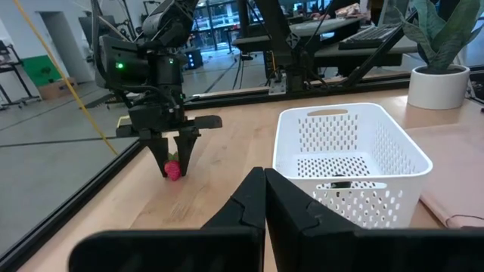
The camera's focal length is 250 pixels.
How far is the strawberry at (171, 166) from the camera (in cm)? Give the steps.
True span: about 4.7 cm
Endpoints: (169, 154), (175, 180)
Span in the image = sqrt((175 - 169)^2 + (180 - 154)^2) = 27 px
Depth = focal length * true span / span in the image = 250 * 4.7 / 27 = 43.5 cm
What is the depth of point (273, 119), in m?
0.581
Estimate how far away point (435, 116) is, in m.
0.465
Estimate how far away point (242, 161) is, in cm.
43.4
